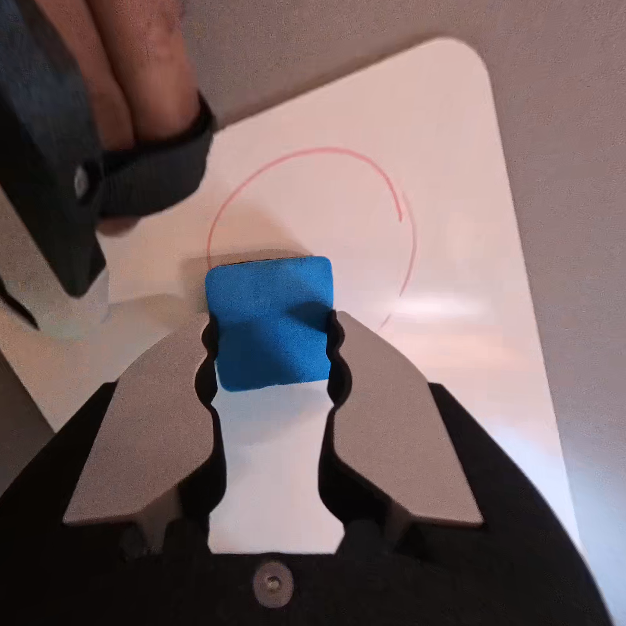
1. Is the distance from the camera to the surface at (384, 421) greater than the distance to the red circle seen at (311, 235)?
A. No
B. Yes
A
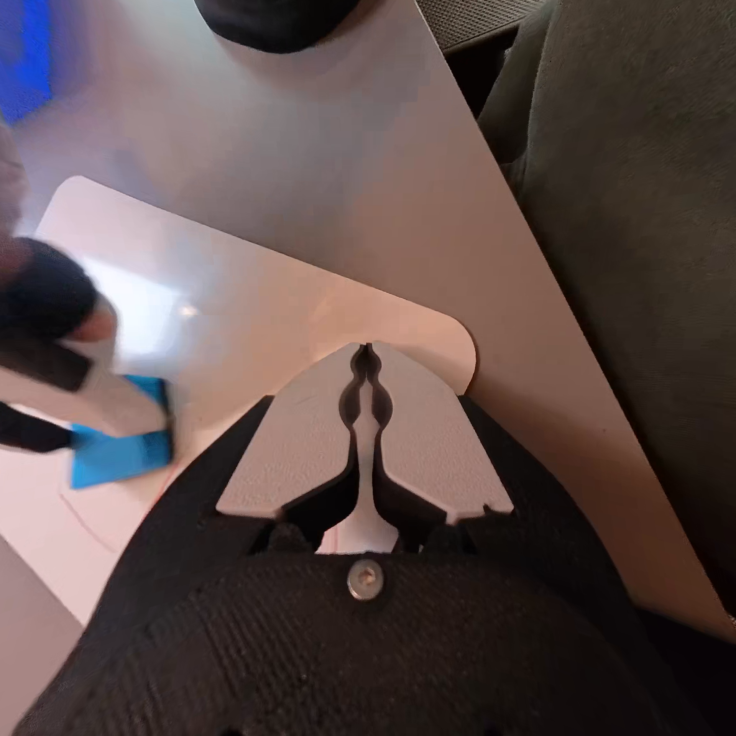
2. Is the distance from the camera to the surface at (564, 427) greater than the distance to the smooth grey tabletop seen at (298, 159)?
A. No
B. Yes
A
